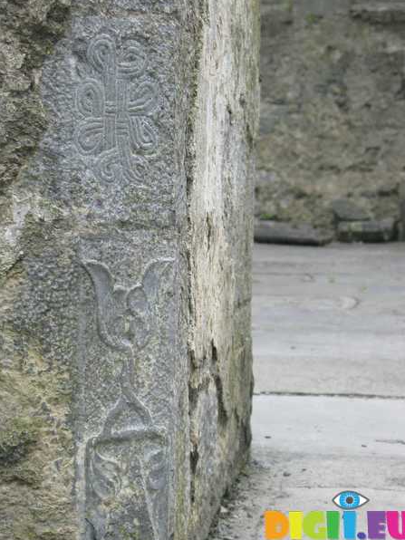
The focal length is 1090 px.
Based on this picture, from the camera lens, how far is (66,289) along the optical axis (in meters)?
1.64

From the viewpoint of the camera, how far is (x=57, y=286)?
164 centimetres

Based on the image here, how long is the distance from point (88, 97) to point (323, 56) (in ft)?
25.4

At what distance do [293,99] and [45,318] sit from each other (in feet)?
25.5

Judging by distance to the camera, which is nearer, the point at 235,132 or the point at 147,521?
the point at 147,521

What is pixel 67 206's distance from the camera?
5.36 ft

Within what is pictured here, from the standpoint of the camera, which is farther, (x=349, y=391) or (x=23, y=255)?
(x=349, y=391)

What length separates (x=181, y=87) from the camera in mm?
1678

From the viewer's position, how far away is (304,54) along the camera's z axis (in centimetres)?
912

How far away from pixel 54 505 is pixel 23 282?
0.34 meters

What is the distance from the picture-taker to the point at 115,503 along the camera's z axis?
1660mm

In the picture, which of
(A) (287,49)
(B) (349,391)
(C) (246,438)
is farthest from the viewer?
(A) (287,49)

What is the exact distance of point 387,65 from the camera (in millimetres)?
9105

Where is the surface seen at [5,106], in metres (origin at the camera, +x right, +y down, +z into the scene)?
(-0.30, -0.25, 1.65)

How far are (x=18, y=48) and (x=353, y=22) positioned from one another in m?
7.80

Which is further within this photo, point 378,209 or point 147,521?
point 378,209

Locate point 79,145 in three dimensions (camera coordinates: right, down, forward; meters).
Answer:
(-0.19, -0.19, 1.64)

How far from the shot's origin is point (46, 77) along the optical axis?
5.37 feet

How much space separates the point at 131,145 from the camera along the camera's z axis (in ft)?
5.39

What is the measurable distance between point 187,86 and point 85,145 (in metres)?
0.20

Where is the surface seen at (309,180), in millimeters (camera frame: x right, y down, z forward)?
(907, -758, 9220)

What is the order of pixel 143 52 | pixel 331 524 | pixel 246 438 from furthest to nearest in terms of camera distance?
pixel 246 438, pixel 331 524, pixel 143 52

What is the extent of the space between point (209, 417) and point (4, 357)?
55 centimetres
